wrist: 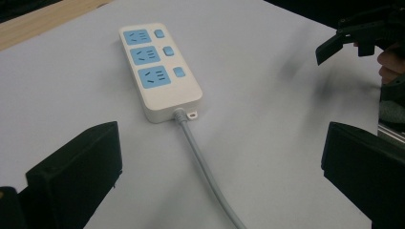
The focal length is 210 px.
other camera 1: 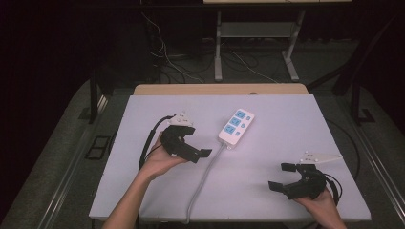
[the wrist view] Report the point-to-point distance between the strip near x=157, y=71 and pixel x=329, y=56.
23 centimeters.
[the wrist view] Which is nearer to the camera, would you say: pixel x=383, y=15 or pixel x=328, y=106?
Pixel x=383, y=15.
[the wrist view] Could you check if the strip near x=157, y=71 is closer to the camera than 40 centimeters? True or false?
True.
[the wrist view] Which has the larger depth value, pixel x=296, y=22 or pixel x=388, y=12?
Pixel x=296, y=22.
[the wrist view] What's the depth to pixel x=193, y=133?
25 centimeters.
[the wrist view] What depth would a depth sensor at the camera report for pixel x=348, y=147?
7 centimeters.
